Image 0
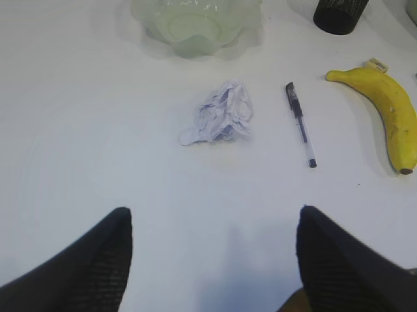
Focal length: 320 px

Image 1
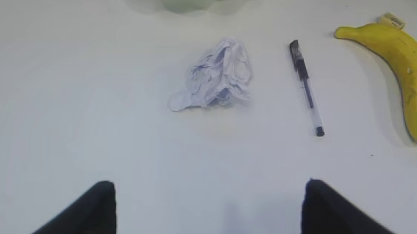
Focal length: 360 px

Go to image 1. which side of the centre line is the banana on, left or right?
Right
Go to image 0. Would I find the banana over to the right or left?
Right
